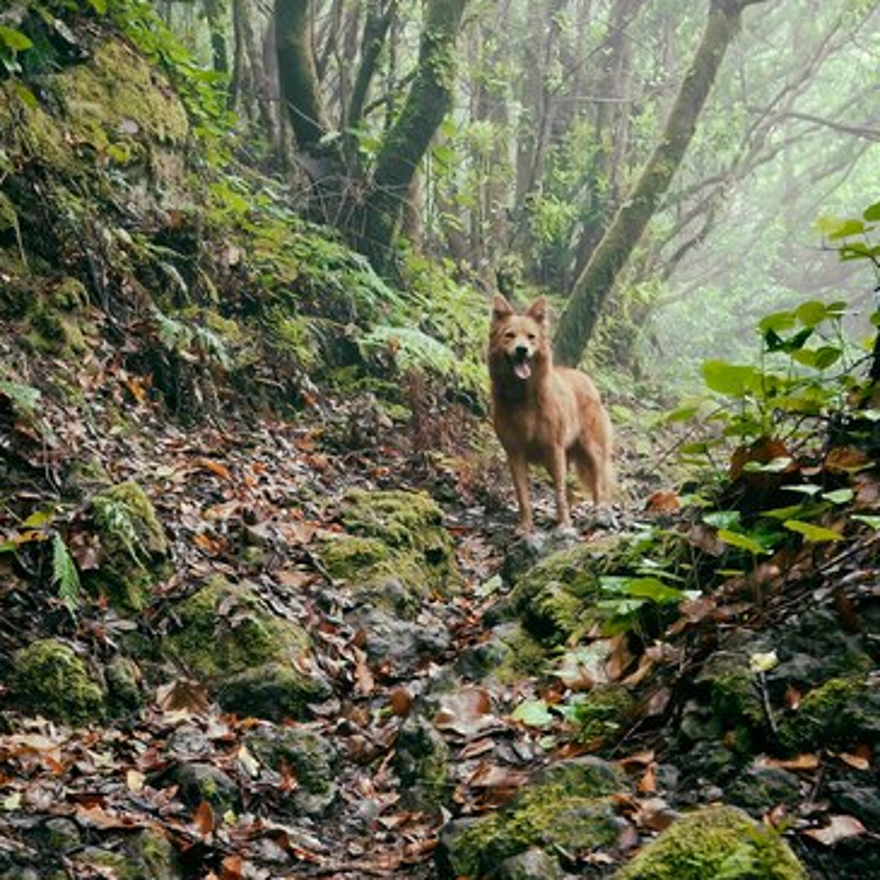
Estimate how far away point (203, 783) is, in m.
3.834
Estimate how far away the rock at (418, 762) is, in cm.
402.7
